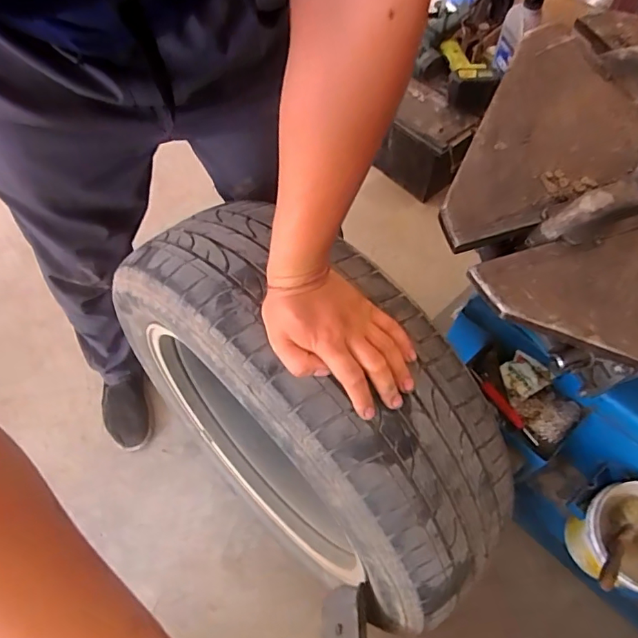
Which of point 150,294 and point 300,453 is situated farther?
point 150,294

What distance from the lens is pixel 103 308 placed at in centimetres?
90.7

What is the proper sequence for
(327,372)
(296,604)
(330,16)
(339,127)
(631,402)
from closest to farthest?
(330,16) < (339,127) < (327,372) < (631,402) < (296,604)

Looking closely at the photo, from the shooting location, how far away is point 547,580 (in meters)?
0.943

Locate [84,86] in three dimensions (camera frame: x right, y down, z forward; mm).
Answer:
(-245, -240, 515)

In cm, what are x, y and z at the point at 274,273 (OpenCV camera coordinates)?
(-4.4, -4.2, 46.8)

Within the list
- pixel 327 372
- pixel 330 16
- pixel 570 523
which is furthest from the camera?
pixel 570 523

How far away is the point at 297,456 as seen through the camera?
0.462m

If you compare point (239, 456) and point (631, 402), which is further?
point (239, 456)

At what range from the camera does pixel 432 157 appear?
1.317m

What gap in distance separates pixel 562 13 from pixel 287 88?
4.653ft

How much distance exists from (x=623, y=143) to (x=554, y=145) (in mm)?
77

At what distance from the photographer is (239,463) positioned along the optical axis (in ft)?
3.024

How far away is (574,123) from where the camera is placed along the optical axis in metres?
0.560

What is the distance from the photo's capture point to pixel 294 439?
0.456m

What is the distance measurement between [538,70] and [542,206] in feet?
0.740

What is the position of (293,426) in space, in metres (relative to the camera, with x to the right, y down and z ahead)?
(-0.025, 0.102, 0.452)

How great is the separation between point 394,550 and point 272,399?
18.9 cm

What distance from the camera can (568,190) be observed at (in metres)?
0.508

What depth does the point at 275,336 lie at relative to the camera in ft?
1.491

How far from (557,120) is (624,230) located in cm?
15.7

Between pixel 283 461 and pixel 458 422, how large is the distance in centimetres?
47.0

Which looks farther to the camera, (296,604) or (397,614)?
(296,604)
